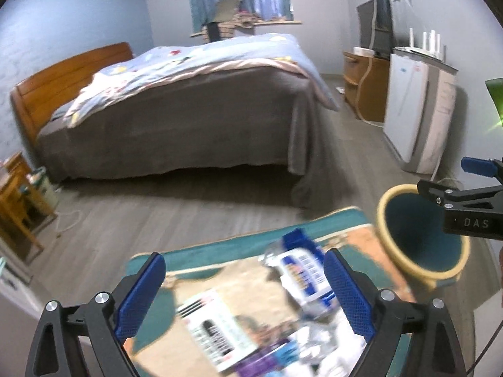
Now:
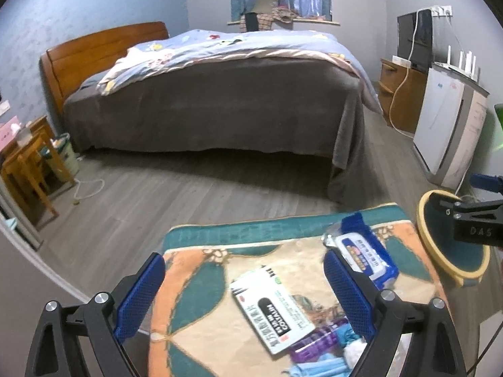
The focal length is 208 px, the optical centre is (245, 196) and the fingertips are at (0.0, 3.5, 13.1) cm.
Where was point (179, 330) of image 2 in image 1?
[141, 350]
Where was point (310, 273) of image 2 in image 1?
[254, 293]
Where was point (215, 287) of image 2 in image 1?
[166, 311]
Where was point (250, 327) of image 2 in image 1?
[196, 347]
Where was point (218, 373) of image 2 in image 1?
out of view
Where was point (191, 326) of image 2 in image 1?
[150, 346]
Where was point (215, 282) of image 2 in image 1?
[167, 306]
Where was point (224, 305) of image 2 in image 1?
[175, 327]
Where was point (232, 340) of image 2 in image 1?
[184, 359]
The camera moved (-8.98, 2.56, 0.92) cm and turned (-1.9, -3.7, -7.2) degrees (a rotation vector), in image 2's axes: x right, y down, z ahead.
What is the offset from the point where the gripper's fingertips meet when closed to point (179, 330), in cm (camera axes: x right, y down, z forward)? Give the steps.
Match in image 1: (141, 350)
Lens distortion: too large to triangulate
Depth by eye ≈ 25.3 cm
Right of the camera ≈ -10.0 cm
Down from the camera ≈ 20.0 cm
Offset = (right, down, depth) - fingertips = (-10.0, 20.0, 25.3) - (0.0, 3.5, 13.1) = (-10.0, 16.5, 12.2) cm
Would closing now pinch that exact spot? no
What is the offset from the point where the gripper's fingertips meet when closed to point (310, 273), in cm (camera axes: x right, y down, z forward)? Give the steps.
Match in image 1: (254, 293)
Lens distortion: too large to triangulate
Depth by eye ≈ 31.2 cm
Right of the camera ≈ 10.6 cm
Down from the camera ≈ 12.6 cm
Offset = (right, down, depth) - fingertips = (10.6, 12.6, 31.2) - (0.0, 3.5, 13.1) = (10.6, 9.1, 18.1) cm
Would closing now pinch that exact spot? no
